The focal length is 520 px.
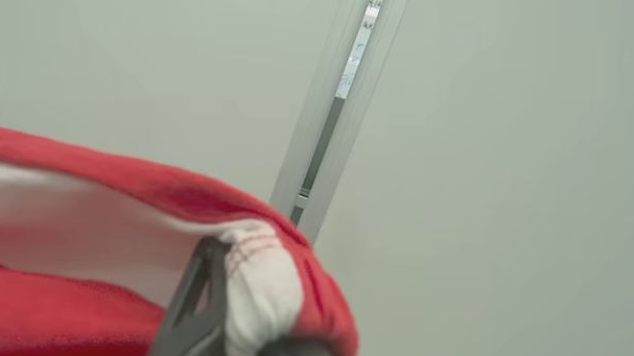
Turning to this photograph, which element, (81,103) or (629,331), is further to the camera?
(81,103)

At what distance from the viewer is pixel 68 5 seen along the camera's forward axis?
2.743 feet

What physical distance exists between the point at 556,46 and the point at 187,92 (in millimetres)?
506

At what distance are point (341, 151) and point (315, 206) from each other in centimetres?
8.5

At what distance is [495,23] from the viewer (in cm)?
73.8

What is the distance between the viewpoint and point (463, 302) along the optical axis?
0.708m

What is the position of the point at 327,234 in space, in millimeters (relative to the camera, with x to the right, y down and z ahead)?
(14, 81, 741)

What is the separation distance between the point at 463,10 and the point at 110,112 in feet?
1.785

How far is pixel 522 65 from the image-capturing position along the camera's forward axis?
2.386ft

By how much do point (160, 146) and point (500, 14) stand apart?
1.677 feet

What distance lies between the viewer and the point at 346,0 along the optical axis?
77.2cm

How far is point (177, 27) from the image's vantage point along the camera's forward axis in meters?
0.806

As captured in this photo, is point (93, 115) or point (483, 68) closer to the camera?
point (483, 68)

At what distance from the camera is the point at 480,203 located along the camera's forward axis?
718 millimetres

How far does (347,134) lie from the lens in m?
0.757

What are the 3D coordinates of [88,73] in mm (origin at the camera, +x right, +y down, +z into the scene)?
(-380, -177, 822)

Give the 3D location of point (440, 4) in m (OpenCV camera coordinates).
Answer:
(0.163, -0.233, 0.750)

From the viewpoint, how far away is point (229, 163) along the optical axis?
774 mm

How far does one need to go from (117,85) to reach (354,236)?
450mm

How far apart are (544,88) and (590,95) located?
5.3 centimetres

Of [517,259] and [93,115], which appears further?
[93,115]
